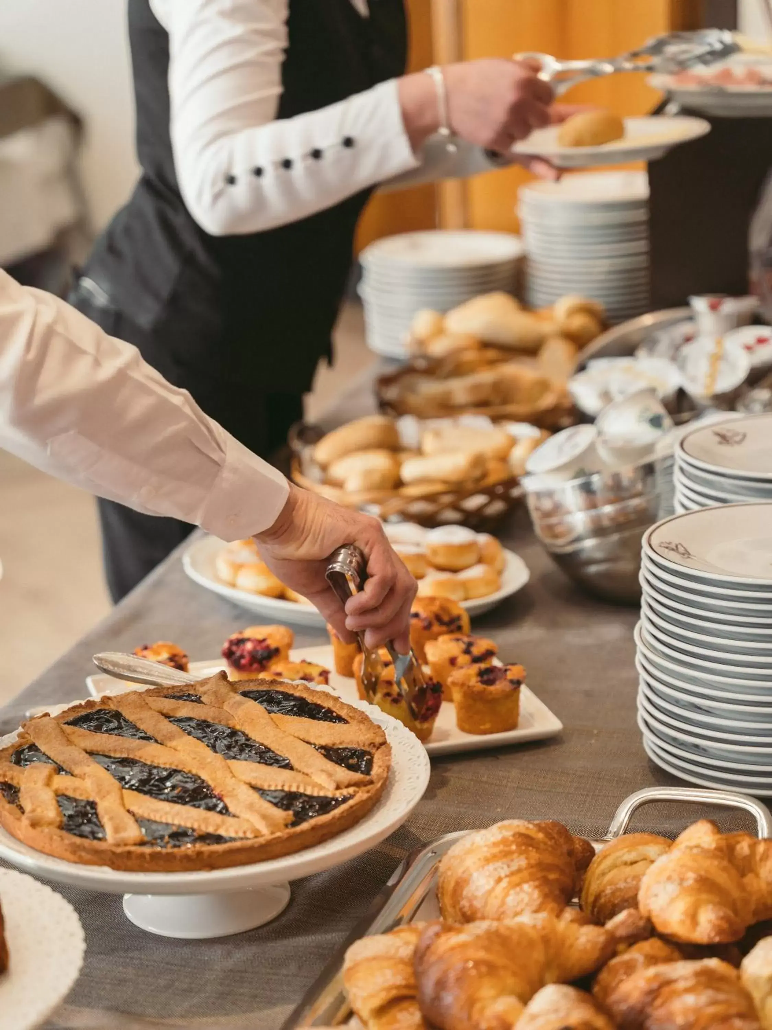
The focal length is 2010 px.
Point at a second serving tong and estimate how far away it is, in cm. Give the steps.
Location: (372, 665)
Opposite edges: (335, 552), (419, 721)
Apparent size = √((419 - 335)² + (721 - 552)²) = 189 px
True size ≈ 14.4 cm
Depth = focal length · true size / apparent size = 2010 · 14.4 / 189 = 153.1 cm
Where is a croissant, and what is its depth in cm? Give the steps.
Location: (510, 870)
Opposite edges: (437, 891), (590, 848)
Apparent size = √((590 - 437)² + (891 - 848)²) = 159 px
True size ≈ 10.1 cm
Depth = focal length · true size / apparent size = 2010 · 10.1 / 159 = 127.7 cm
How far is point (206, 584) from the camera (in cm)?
184.3
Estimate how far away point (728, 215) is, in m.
2.387
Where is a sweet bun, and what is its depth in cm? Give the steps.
Location: (498, 322)
Opposite edges: (449, 311), (550, 334)
Apparent size = √((550 - 449)² + (334 - 311)²) = 104 px
True size ≈ 12.7 cm
Depth = focal length · true size / apparent size = 2010 · 12.7 / 104 = 245.5 cm
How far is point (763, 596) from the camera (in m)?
1.441
